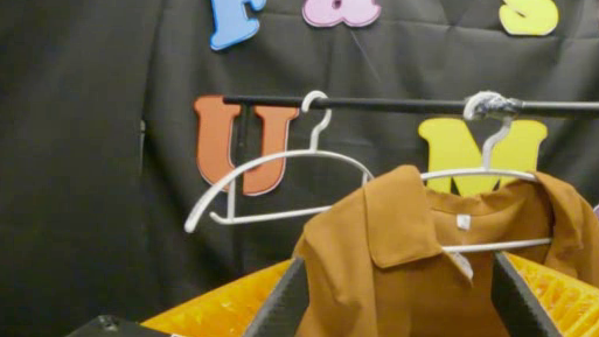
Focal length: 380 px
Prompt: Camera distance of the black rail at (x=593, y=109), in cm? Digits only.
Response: 25.9

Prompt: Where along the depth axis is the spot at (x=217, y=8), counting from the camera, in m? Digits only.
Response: 0.996

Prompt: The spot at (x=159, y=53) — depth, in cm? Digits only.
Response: 101.1

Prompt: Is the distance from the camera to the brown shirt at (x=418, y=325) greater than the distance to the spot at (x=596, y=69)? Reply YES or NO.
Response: NO

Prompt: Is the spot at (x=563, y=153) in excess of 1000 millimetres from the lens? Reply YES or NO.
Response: NO

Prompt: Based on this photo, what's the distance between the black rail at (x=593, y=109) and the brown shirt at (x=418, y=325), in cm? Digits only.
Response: 29.7

